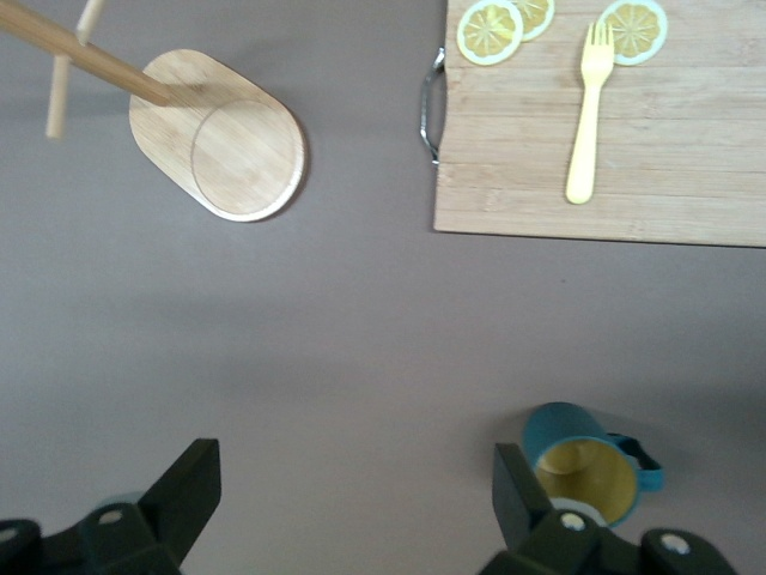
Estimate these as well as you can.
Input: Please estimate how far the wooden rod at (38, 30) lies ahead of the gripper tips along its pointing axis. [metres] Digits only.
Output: 0.206
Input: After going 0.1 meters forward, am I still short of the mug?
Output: Yes.
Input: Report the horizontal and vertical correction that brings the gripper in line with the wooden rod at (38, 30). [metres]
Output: left by 0.252, up by 0.243
